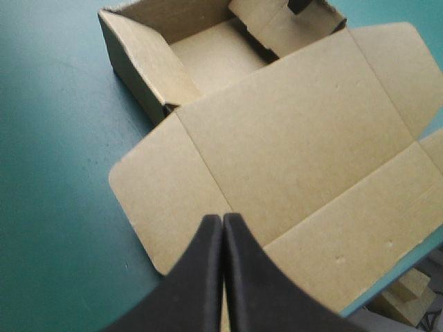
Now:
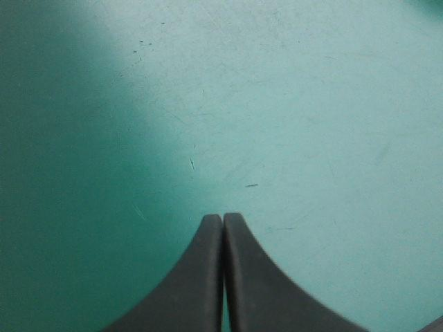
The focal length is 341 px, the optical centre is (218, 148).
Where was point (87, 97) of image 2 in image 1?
[42, 207]
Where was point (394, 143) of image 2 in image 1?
hidden
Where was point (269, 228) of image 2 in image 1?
hidden
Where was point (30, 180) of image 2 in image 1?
out of view
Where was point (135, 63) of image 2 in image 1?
[82, 178]
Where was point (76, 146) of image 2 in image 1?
[33, 251]
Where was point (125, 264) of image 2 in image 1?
out of view
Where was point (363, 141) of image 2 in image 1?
hidden
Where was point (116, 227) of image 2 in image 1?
[67, 318]
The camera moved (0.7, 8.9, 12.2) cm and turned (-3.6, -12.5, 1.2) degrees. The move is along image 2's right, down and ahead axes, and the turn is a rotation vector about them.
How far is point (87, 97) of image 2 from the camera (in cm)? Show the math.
Same point in image 1: (42, 207)
Lens distortion: small
Corrected for the turn = (42, 207) rotated by (3.6, 12.5, -1.2) degrees = (130, 184)
Parallax in y = 184 - 97 = 87 px
Pixels from centre = 184 - 148 = 36 px
Depth = (focal length * move down - pixels from centre * move ahead) / parallax = (341 * 8.9 - 36 * 12.2) / 87 = (3034.9 - 439.2) / 87 = 2595.7 / 87 = 29.8 cm
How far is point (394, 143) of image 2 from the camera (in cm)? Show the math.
Same point in image 1: hidden, so can't triangulate
Depth ≈ 24.8 cm
